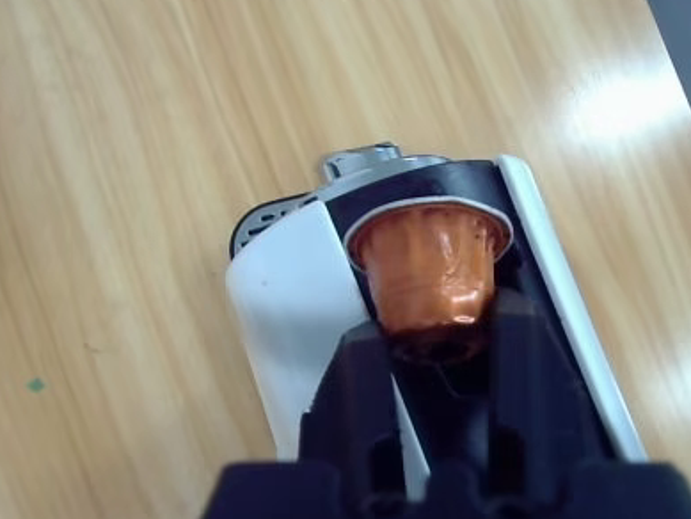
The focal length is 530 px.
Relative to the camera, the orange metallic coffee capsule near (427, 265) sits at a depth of 11.0 cm.
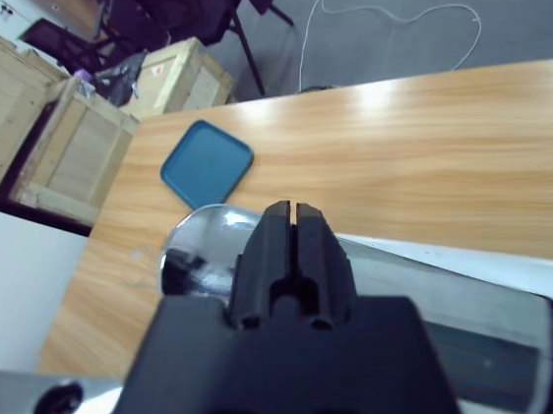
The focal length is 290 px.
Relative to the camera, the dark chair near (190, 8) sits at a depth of 161.6 cm.
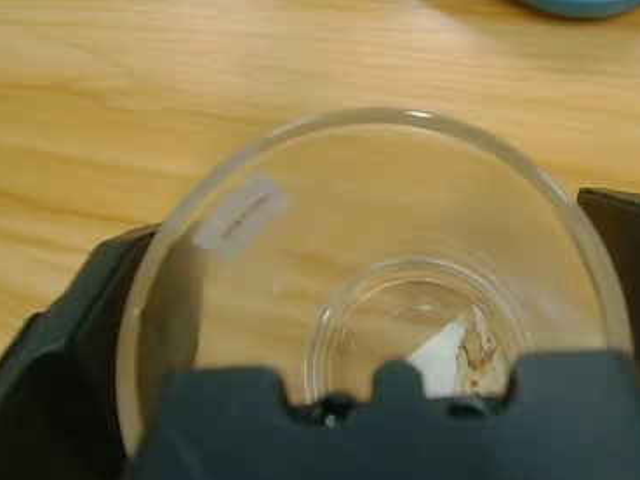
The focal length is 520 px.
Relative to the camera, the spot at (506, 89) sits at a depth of 16.5 cm.
